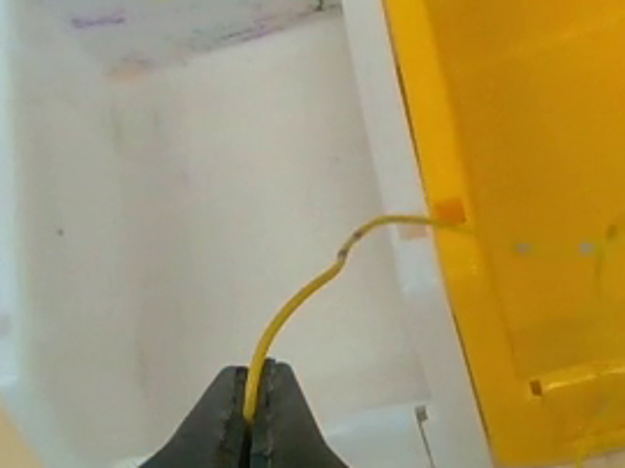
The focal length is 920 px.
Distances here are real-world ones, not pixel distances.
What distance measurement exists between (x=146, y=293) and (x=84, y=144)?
2.17 inches

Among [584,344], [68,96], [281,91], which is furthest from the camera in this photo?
[281,91]

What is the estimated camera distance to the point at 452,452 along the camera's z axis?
0.243 m

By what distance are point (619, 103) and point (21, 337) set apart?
19.6 centimetres

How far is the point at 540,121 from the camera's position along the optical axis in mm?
300

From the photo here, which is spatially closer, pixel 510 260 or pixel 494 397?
pixel 494 397

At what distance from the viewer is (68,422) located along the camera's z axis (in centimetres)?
24.4

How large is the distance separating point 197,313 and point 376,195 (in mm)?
72

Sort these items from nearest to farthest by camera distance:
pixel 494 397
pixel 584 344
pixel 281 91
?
pixel 494 397, pixel 584 344, pixel 281 91

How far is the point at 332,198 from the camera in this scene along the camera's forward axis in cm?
31.0

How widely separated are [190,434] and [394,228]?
0.121m

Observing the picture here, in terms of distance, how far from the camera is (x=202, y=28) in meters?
0.327

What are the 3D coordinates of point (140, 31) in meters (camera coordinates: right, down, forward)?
(-0.060, -0.070, 0.320)

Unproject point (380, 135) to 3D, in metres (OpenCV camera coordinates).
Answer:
(0.017, -0.024, 0.231)

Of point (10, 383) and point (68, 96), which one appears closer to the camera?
point (10, 383)

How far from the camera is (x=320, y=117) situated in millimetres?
321

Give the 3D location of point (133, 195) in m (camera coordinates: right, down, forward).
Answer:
(-0.065, -0.014, 0.333)

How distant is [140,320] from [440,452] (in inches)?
4.79

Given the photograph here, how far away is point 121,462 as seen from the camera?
0.851 feet

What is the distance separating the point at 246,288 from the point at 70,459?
0.282 feet

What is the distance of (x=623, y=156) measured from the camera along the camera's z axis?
0.290 metres

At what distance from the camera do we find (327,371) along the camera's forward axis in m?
0.290

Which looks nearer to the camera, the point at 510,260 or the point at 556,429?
the point at 556,429
